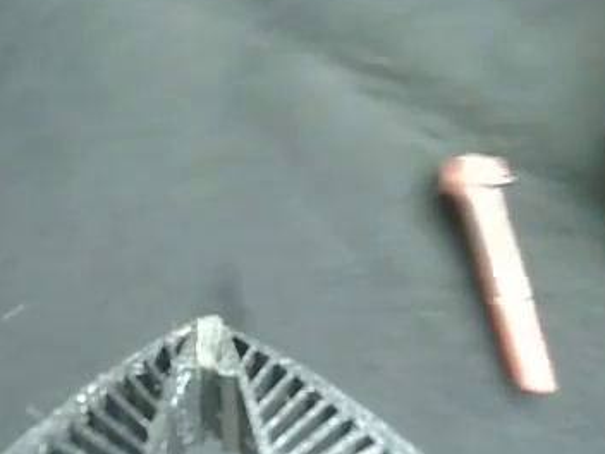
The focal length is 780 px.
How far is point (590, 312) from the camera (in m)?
0.249
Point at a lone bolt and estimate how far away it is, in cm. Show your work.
Position in the image: (499, 270)
Endpoints: (466, 156), (553, 391)
Apparent size = sqrt((553 - 466)^2 + (391 - 156)^2) = 251 px
Actual size: about 7.7 cm
Distance = focal length * actual size / apparent size = 780 * 7.7 / 251 = 23.9 cm
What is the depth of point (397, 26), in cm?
24.6
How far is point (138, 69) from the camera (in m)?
0.229
